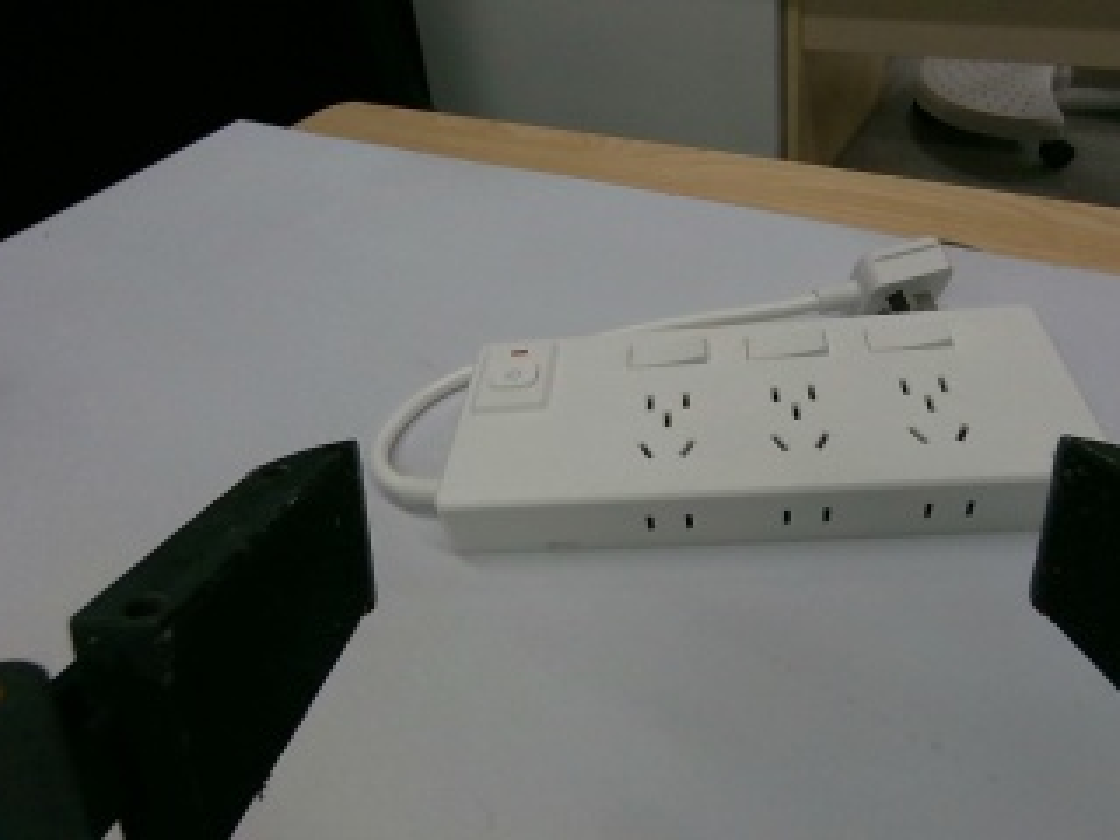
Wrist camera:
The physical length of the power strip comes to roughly 208 mm.
